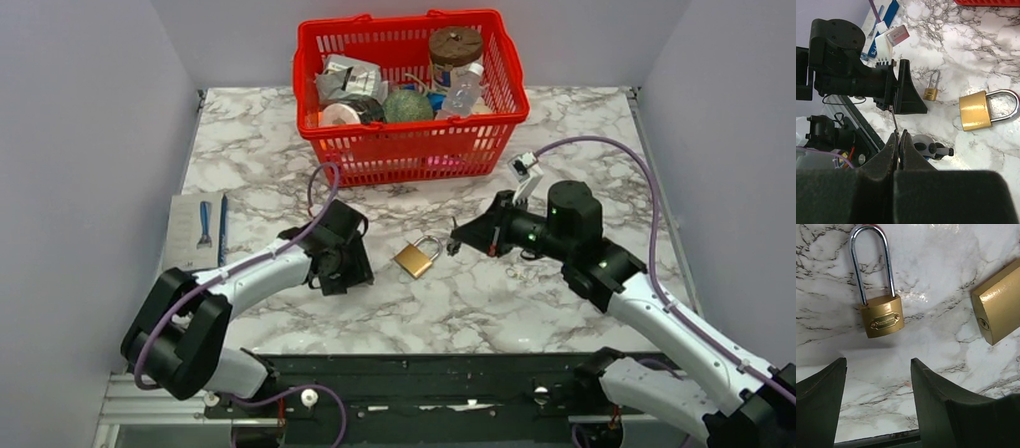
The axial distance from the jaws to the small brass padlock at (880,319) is 12 mm.
